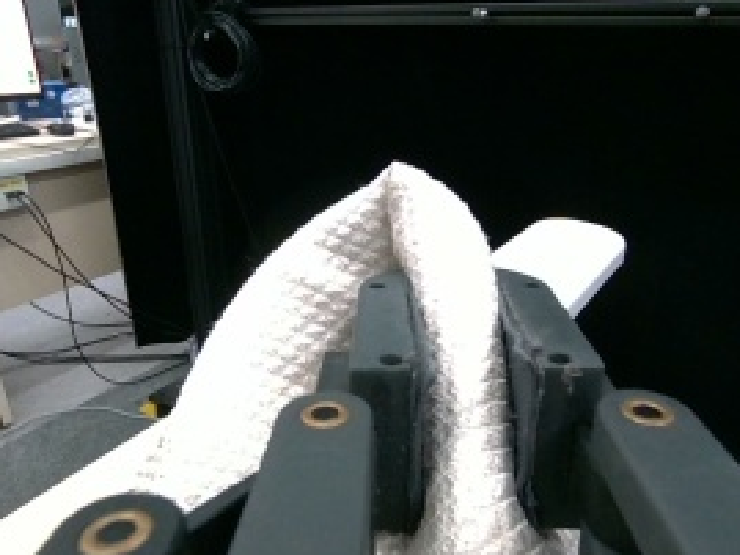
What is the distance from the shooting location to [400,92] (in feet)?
4.05

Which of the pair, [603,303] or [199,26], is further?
[199,26]

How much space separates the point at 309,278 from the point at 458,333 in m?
0.07

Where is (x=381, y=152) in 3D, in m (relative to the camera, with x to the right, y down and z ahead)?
(0.025, -0.274, 1.306)

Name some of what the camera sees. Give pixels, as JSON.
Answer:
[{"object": "cloth", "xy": [425, 265]}]

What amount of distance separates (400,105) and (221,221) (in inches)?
23.79

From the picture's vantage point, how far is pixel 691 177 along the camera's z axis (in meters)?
0.98

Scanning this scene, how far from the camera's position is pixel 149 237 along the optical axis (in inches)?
62.44

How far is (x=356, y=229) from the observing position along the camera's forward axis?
15.6cm

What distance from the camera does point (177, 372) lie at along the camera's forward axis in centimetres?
190.3

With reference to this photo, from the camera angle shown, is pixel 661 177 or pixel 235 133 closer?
pixel 661 177

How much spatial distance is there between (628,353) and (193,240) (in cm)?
108.5

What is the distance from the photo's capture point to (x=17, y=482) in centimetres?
148.1

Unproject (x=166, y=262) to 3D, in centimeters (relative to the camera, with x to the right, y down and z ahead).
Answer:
(-54.7, -4.1, 163.7)

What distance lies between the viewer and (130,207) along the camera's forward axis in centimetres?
152.6

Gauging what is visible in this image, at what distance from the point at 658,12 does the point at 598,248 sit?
0.89 meters

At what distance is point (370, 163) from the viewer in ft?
4.37

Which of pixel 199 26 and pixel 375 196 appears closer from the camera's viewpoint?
pixel 375 196
